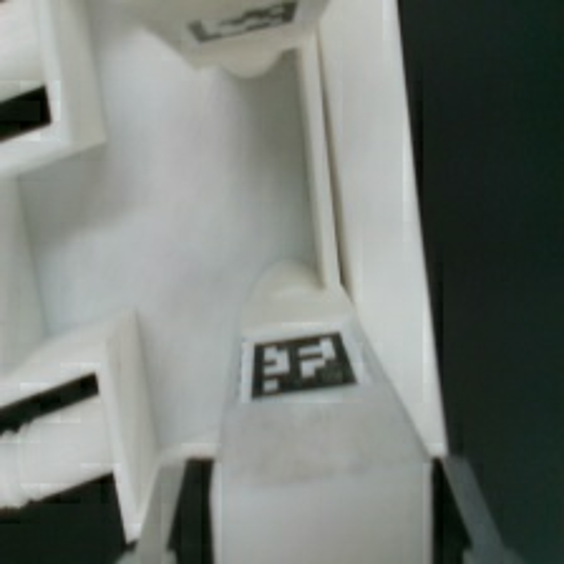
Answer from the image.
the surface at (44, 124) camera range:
12.6 cm
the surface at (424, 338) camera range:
11.4 cm
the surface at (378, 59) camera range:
10.4 cm
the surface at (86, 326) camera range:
13.4 cm
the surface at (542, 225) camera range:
13.6 cm
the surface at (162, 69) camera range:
12.7 cm
